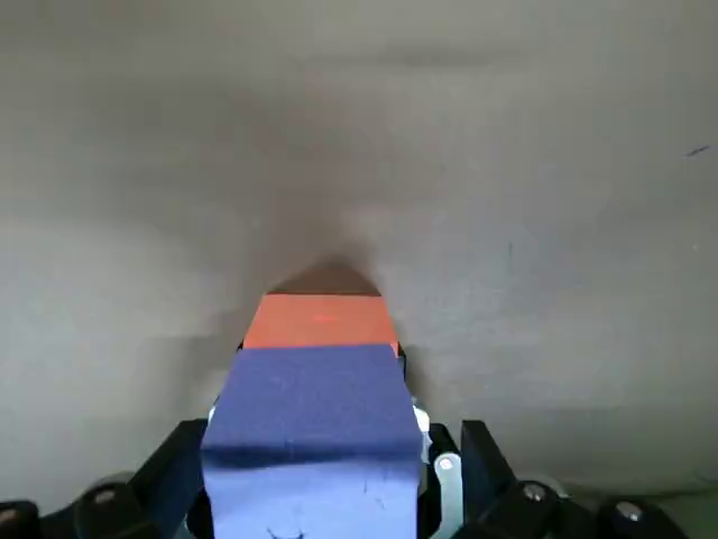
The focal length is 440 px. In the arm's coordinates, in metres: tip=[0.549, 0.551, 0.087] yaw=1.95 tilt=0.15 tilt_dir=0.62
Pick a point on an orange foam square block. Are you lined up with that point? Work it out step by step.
Orange foam square block: pixel (319, 319)
Going straight down, the gripper lands at: (336, 423)
Offset right in the picture ≈ -0.008 m
Offset up in the picture ≈ 0.023 m
Picture right, in the arm's axes = (cos(yaw), sin(yaw)) = (cos(1.95), sin(1.95)) = (-0.370, 0.929)
Picture up, in the arm's axes = (-sin(yaw), cos(yaw)) = (-0.929, -0.370)
Move = offset right × picture right + offset up × picture up = -0.008 × (-0.370, 0.929) + 0.023 × (-0.929, -0.370) = (-0.018, -0.016) m
Goal = tip + move = (0.549, 0.551) + (-0.018, -0.016) = (0.531, 0.535) m
Distance to move = √((-0.018)² + (-0.016)²) = 0.024 m
Lined up (within 0.02 m)? 0.024 ≥ 0.02, so no
